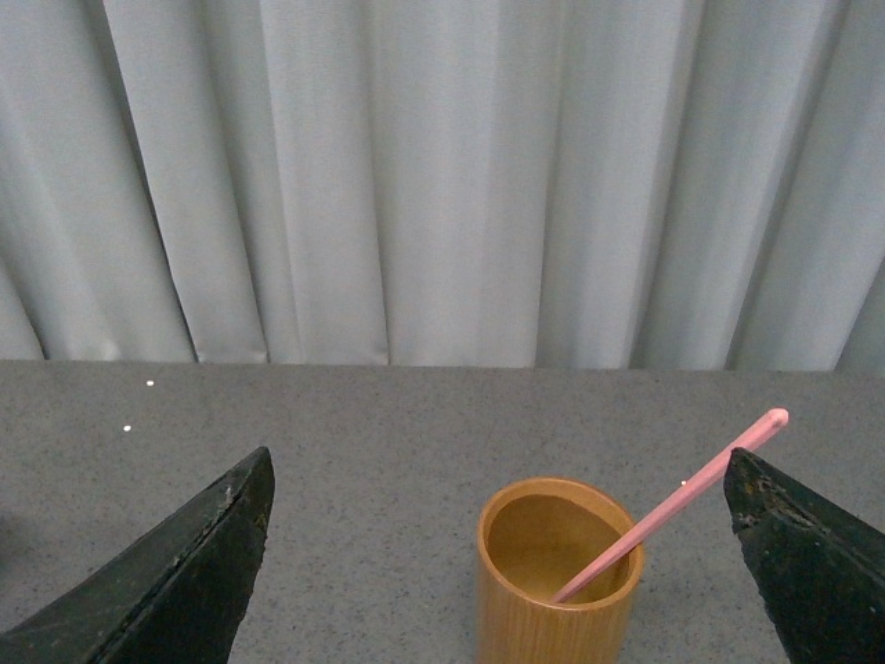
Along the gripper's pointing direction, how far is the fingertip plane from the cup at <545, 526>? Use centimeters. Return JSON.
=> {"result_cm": 14.7}
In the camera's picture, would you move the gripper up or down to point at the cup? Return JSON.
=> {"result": "down"}
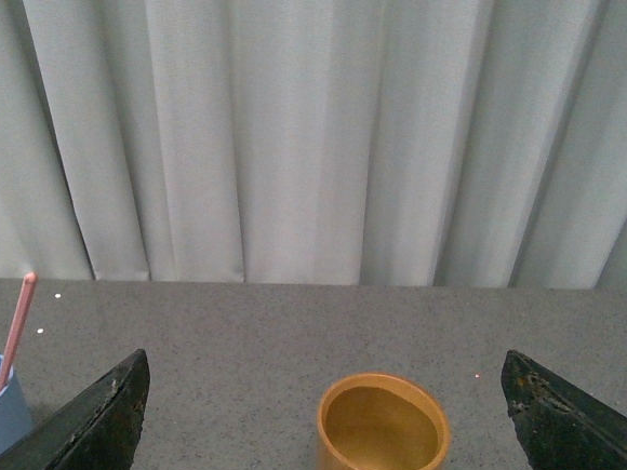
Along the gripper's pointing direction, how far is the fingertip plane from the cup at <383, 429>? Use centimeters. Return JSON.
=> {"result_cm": 14.1}
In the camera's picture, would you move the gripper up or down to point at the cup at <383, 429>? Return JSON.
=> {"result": "down"}
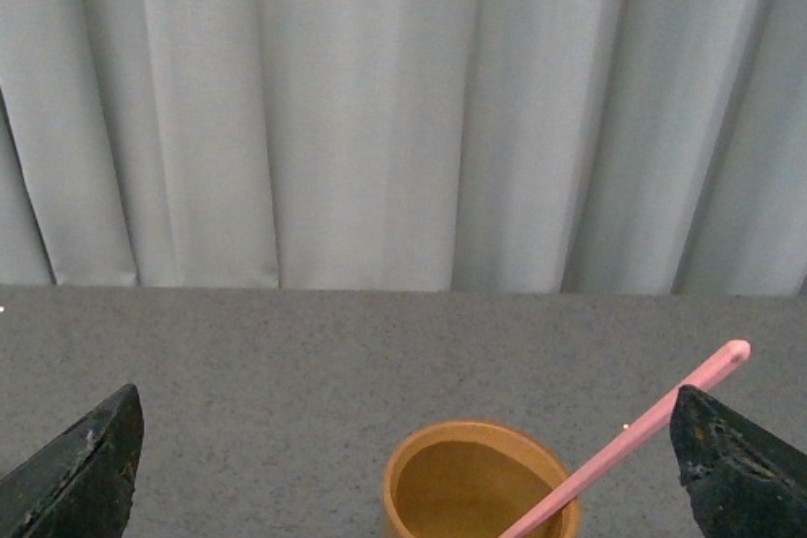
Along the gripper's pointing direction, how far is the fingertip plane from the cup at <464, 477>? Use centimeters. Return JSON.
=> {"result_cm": 14.6}
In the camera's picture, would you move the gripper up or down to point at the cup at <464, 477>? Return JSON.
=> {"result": "down"}
